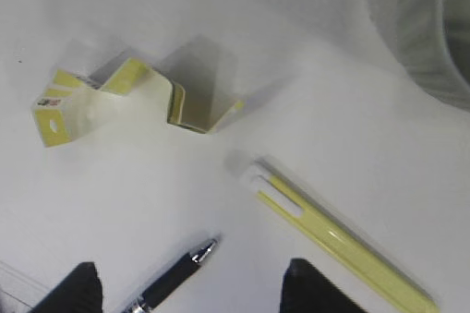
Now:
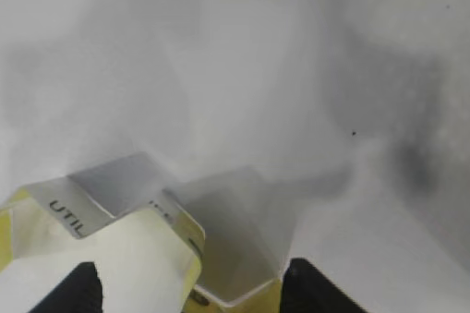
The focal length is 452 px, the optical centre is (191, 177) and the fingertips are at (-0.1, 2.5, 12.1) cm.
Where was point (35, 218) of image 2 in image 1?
[76, 110]
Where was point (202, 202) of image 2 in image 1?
[177, 68]
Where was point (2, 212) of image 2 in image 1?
[54, 105]
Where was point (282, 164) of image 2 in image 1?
[218, 27]
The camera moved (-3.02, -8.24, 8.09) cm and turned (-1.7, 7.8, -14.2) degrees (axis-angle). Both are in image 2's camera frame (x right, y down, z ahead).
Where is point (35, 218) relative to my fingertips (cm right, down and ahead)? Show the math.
In image 1: (76, 110)
Lens distortion: small
With the camera's turn undone = (76, 110) rotated by (1.7, -7.8, 14.2) degrees = (31, 58)
Disparity in y = 58 - 218 = -160 px
Pixels from centre = 58 - 177 = -119 px
Depth = (focal length * move down - pixels from centre * move ahead) / disparity = (452 * (-8.24) - (-119) * 8.09) / (-160) = (-3724.48 - (-962.71)) / (-160) = -2761.77 / (-160) = 17.3 cm
Right of the camera = (x - centre x) * depth / focal length = (35 - 191) * 17.3 / 452 = -6.0 cm
Down from the camera = (y - centre y) * depth / focal length = (218 - 177) * 17.3 / 452 = 1.6 cm
From the fingertips = (right, down, depth) - fingertips = (-6.0, 1.6, 17.3) - (-0.1, 2.5, 12.1) = (-5.9, -0.9, 5.2) cm
Would closing now pinch that exact spot? no
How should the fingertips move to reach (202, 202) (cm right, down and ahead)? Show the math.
In image 1: (177, 68)
Lens distortion: small
With the camera's turn undone = (177, 68) rotated by (1.7, -7.8, 14.2) degrees = (145, 45)
Disparity in y = 45 - 202 = -157 px
Pixels from centre = 45 - 177 = -132 px
Depth = (focal length * move down - pixels from centre * move ahead) / disparity = (452 * (-8.24) - (-132) * 8.09) / (-157) = (-3724.48 - (-1067.88)) / (-157) = -2656.6 / (-157) = 16.9 cm
Right of the camera = (x - centre x) * depth / focal length = (202 - 191) * 16.9 / 452 = 0.4 cm
Down from the camera = (y - centre y) * depth / focal length = (202 - 177) * 16.9 / 452 = 0.9 cm
From the fingertips = (right, down, depth) - fingertips = (0.4, 0.9, 16.9) - (-0.1, 2.5, 12.1) = (0.5, -1.6, 4.8) cm
Would closing now pinch that exact spot? no
